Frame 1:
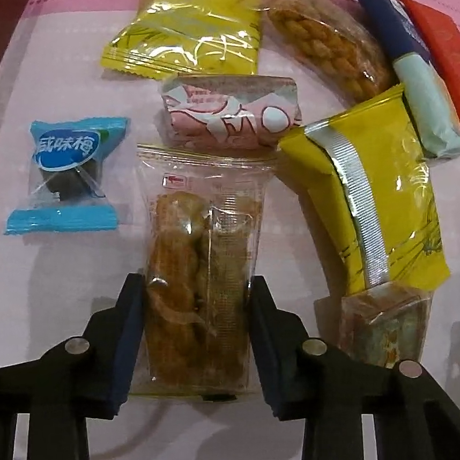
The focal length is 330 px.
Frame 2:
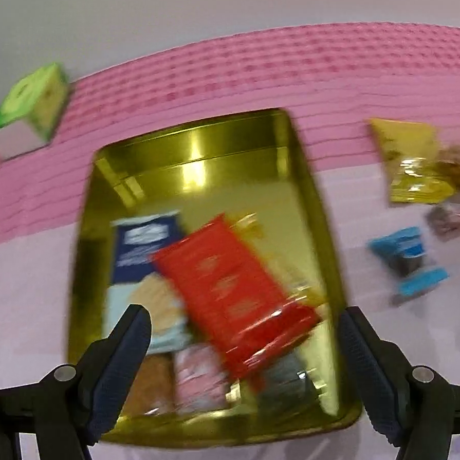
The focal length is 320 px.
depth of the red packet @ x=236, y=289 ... 18.4 cm
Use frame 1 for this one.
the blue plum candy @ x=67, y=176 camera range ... 11.7 cm
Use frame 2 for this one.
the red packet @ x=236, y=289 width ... 5.6 cm
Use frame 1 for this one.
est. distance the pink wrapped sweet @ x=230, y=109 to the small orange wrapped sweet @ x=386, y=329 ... 9.4 cm
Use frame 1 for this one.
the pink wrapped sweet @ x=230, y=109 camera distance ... 10.9 cm
